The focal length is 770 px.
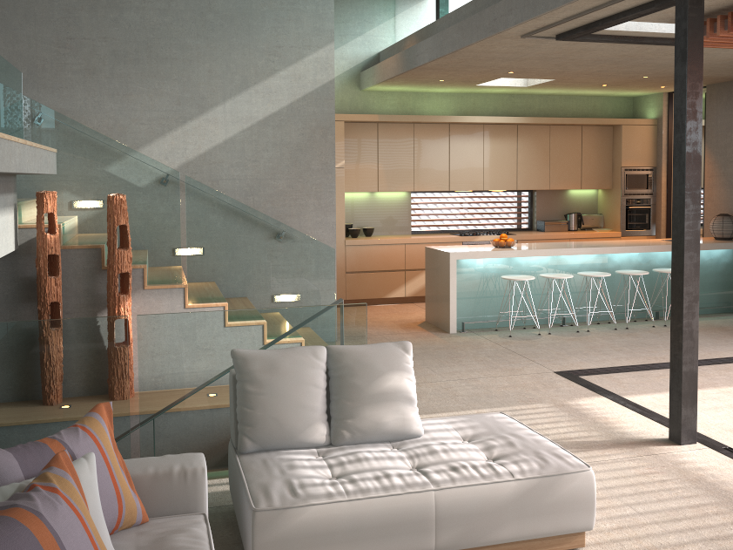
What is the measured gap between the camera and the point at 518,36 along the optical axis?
6.55 m

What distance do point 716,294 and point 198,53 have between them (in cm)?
688

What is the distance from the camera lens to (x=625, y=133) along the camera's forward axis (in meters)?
11.2

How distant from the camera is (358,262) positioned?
33.9 ft

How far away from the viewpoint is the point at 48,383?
424 centimetres

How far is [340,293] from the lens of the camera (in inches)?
406

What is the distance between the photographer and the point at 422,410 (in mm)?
5805

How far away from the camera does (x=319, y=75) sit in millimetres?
7859

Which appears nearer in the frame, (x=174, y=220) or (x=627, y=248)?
(x=174, y=220)

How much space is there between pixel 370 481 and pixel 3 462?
1.51 meters

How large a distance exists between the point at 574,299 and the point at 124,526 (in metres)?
7.07

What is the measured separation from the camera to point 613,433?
5.28m

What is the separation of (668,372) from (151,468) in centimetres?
519

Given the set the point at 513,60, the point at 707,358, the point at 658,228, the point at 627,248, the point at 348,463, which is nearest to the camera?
the point at 348,463

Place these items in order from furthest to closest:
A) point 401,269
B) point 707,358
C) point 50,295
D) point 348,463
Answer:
point 401,269 → point 707,358 → point 50,295 → point 348,463

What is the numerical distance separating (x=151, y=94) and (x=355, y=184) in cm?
361

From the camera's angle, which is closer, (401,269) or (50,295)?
(50,295)

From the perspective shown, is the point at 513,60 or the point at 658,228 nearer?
the point at 513,60

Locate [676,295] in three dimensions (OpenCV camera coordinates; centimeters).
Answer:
(200, 13, 497)

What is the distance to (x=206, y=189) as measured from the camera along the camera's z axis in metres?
6.40

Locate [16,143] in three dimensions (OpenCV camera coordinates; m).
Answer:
(-1.95, -0.73, 4.25)

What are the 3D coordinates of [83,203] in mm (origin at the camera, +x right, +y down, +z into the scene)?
(-2276, -575, 6158)

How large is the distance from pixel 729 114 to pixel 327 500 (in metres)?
8.75
